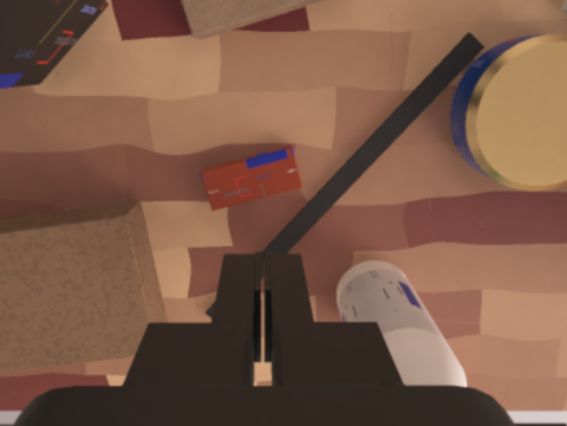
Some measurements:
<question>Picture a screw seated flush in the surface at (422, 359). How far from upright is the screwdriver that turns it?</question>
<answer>67 degrees</answer>
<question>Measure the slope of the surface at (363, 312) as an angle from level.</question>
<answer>90 degrees</answer>
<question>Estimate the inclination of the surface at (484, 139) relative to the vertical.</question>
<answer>89 degrees</answer>
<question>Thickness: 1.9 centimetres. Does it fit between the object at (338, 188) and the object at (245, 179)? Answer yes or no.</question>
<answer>No</answer>
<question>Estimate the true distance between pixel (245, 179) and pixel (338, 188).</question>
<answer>6.0 centimetres</answer>
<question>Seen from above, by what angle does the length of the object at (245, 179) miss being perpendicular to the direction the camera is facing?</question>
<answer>15 degrees</answer>
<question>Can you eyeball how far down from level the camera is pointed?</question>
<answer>73 degrees</answer>
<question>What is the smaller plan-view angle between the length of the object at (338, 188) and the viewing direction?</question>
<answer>46 degrees</answer>
